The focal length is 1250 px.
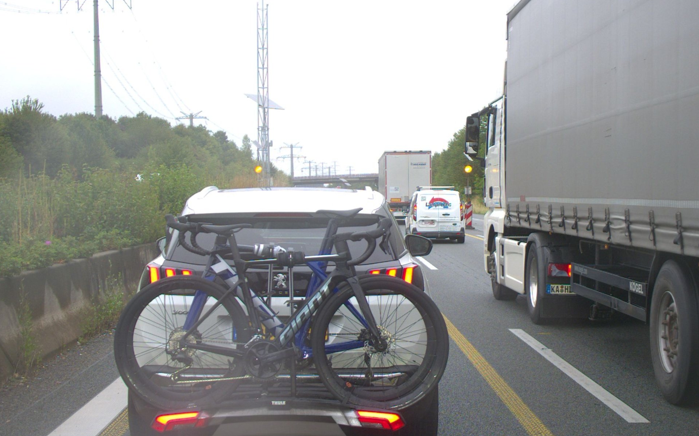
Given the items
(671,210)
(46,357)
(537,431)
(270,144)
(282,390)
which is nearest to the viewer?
(282,390)

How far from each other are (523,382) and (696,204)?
260 centimetres

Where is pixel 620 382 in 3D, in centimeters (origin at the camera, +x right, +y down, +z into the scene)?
(224, 135, 1038)

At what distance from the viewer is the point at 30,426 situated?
8.31m

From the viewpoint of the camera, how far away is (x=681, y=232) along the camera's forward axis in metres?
8.91

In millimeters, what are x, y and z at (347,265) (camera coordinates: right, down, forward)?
(-9, 231, 6192)

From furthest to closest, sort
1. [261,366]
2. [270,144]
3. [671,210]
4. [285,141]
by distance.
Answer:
1. [285,141]
2. [270,144]
3. [671,210]
4. [261,366]

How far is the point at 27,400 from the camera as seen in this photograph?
30.8ft

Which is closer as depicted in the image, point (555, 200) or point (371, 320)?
point (371, 320)

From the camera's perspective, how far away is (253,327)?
6.78 metres

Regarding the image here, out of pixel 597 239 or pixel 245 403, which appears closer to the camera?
pixel 245 403

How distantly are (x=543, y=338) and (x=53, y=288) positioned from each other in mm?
5236

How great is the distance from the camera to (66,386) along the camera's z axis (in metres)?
10.0

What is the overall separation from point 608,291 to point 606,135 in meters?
1.86

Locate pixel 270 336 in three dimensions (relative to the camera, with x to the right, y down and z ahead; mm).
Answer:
(-408, 610, 6486)

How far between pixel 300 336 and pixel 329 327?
0.15 m

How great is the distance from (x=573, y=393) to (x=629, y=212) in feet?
5.28

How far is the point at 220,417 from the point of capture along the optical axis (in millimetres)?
6109

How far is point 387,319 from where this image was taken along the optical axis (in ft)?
22.3

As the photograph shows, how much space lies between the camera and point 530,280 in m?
15.9

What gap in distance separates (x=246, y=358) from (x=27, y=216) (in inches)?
446

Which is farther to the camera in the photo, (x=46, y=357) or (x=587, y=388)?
(x=46, y=357)

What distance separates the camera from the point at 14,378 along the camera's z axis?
9970 millimetres
